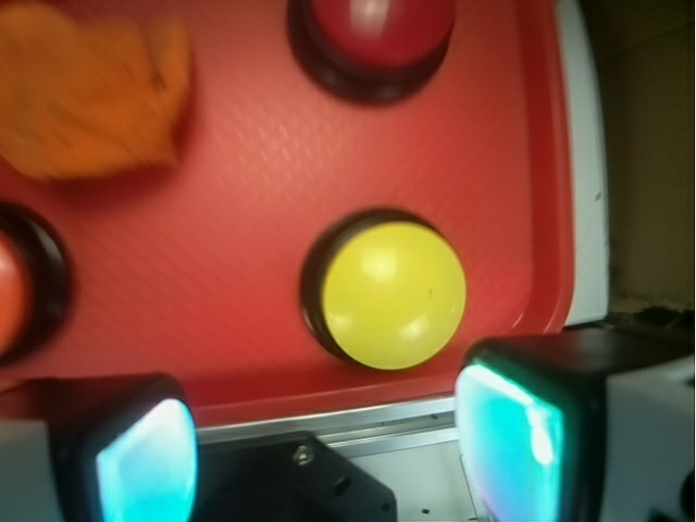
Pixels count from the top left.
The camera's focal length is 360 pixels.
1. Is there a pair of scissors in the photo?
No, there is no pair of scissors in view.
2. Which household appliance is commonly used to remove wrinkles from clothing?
A clothes iron
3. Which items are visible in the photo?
Dome-topped buttons, an orange cloth, a tray and gripper fingers
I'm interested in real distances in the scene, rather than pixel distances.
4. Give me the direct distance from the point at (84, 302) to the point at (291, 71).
about 16.4 cm
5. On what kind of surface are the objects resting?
A red textured plastic tray
